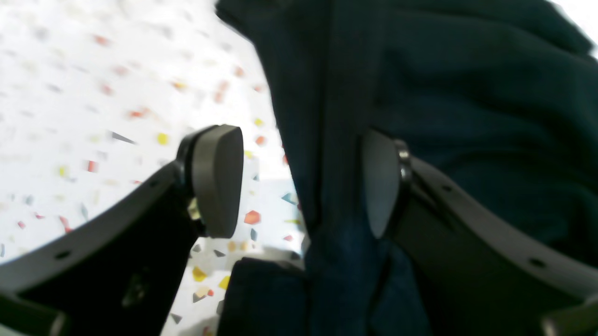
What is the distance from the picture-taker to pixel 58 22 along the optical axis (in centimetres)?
19.5

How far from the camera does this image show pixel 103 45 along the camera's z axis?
195mm

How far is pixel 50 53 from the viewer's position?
19.6 centimetres

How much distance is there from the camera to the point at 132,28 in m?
0.195

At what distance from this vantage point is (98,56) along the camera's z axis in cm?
19.5

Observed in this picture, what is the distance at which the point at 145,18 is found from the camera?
19.5 cm

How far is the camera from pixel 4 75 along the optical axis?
197mm

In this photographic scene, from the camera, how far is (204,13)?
0.637 feet

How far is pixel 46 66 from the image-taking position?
19.6 centimetres
